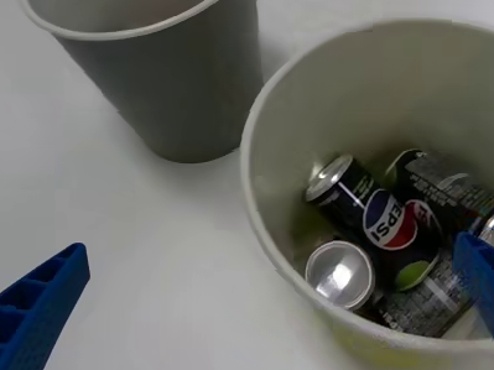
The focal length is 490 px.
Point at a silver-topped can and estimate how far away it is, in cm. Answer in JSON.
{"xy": [338, 272], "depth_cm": 34.8}
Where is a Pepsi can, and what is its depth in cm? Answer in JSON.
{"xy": [369, 210], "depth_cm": 37.5}
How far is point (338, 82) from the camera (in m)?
0.36
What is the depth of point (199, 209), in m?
0.51
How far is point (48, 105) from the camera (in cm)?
62.4
